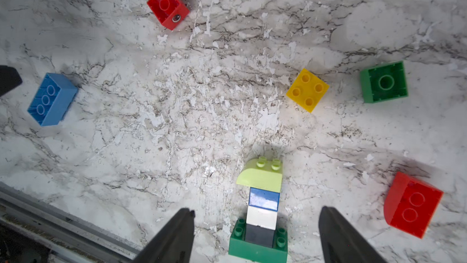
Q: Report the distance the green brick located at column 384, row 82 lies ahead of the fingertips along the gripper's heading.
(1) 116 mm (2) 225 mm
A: 1
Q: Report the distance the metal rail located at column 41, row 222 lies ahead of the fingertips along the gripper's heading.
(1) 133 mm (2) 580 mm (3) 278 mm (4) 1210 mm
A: 1
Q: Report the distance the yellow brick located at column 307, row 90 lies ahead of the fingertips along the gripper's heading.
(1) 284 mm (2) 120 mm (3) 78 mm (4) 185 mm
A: 2
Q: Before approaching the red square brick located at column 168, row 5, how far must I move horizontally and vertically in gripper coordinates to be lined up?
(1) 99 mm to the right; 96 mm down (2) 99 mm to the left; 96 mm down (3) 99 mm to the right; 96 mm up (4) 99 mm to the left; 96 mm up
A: 4
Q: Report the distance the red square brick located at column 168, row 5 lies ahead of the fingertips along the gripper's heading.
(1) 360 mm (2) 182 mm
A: 2
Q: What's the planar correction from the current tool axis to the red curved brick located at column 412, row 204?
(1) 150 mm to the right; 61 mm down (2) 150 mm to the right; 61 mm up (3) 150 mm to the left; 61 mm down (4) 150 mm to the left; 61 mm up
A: 1
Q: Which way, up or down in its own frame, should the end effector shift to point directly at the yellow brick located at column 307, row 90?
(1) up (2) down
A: 1
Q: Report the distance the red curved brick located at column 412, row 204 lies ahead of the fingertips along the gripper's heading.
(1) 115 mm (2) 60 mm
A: 2
